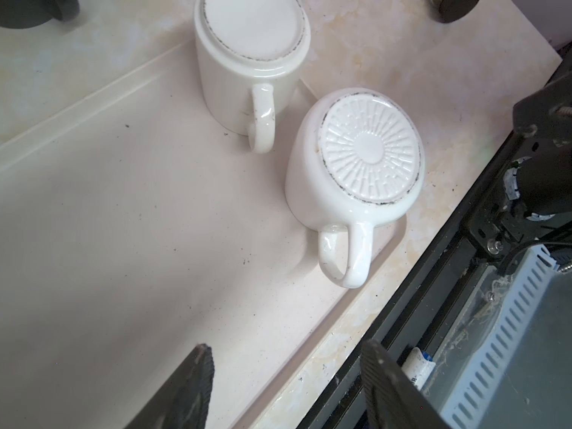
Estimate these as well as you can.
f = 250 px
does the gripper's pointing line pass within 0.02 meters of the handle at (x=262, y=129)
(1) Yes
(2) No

(2) No

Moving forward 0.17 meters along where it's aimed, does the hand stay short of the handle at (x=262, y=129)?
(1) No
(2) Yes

(1) No

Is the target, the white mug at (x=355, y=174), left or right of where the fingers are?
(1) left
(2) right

(2) right

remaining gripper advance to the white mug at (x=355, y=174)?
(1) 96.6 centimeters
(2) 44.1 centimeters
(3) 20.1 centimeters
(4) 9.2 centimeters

(4) 9.2 centimeters

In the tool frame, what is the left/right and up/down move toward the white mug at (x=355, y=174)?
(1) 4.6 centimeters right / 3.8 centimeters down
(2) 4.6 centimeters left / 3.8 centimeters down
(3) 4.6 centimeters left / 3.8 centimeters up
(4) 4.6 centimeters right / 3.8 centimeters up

(4) 4.6 centimeters right / 3.8 centimeters up

